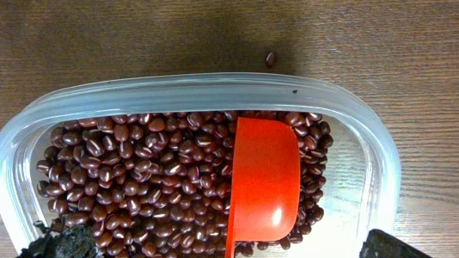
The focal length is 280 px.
Query: How should I move, left or right, to get my gripper in line with the bright orange-red plastic scoop at pixel (266,157)? Format: JSON
Result: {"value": "right"}
Query: Along the gripper's forward direction, how far do the fingertips have left to the bright orange-red plastic scoop at pixel (266,157) (millimeters)? Format: JSON
Result: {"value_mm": 28}
Query: Find how much the bright orange-red plastic scoop at pixel (266,157) is above or below the end effector axis, per the wrist camera. Answer in millimeters. Format: JSON Positive means up.
Result: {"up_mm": 17}
